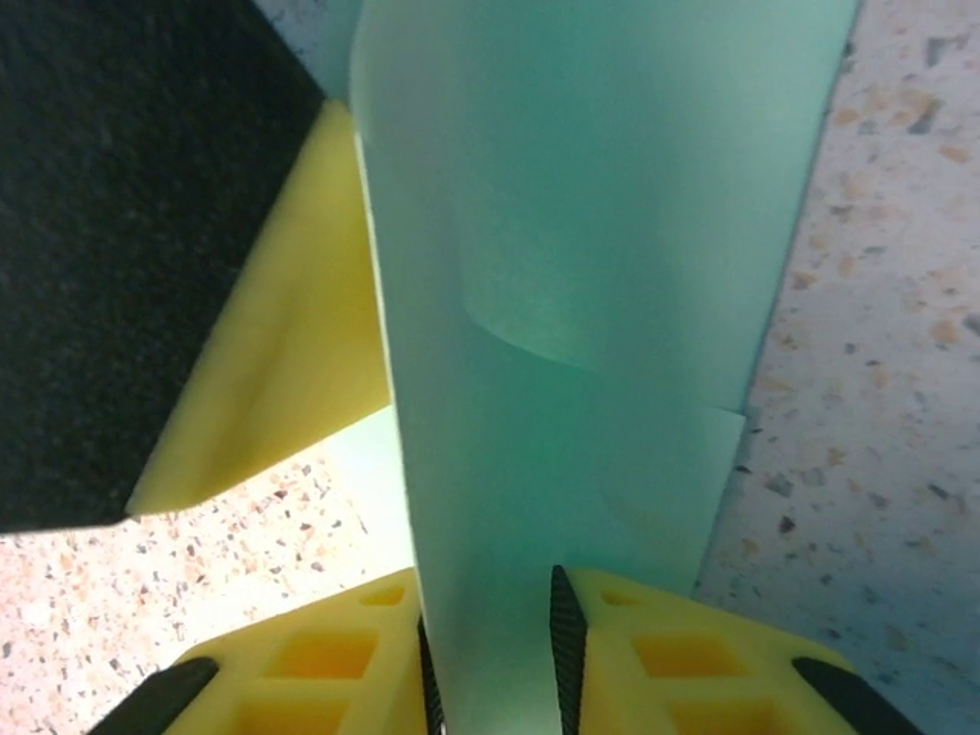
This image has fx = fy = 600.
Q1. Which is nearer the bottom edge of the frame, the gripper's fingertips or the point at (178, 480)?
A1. The gripper's fingertips are nearer the bottom of the frame than the point at (178, 480).

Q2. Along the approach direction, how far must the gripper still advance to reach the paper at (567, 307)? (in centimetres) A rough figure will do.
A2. 2 centimetres from the fingertips.

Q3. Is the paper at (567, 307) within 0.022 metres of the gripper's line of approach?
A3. no

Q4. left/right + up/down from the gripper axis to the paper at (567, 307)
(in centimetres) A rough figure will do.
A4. It's 1 centimetre to the right and 4 centimetres up in the gripper's frame.

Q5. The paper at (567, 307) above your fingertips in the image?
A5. Yes.

